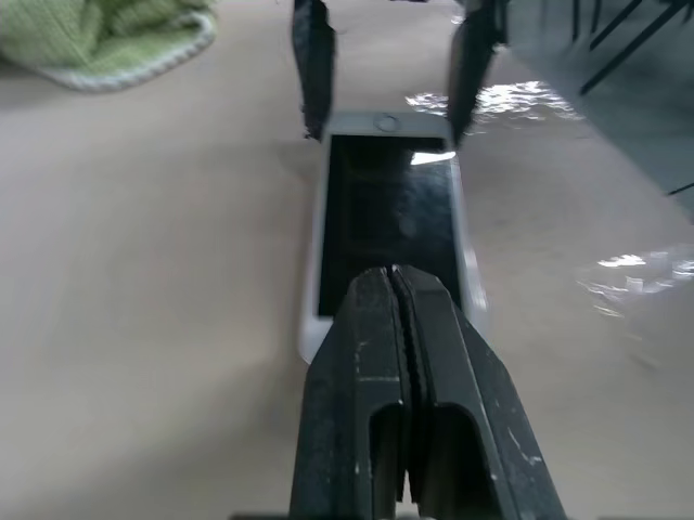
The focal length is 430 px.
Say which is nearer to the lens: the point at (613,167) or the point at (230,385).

The point at (230,385).

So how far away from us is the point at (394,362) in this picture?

6.4cm.

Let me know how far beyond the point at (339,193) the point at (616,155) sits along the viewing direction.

5.3cm.

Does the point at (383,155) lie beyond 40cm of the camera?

No.

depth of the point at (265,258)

17.1cm.

